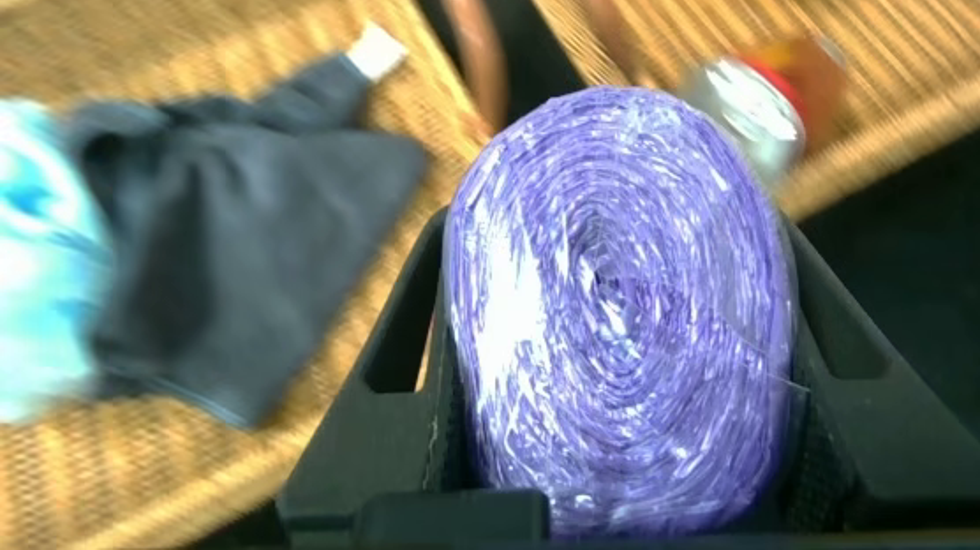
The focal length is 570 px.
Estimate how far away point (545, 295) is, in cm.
7.9
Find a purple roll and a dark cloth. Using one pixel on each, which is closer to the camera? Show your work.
Purple roll: pixel (621, 282), depth ≈ 7.9 cm
Dark cloth: pixel (252, 194), depth ≈ 28.1 cm
Depths: 7.9 < 28.1
Closer to the camera: purple roll
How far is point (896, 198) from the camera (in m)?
0.338
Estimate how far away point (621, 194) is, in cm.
8.3
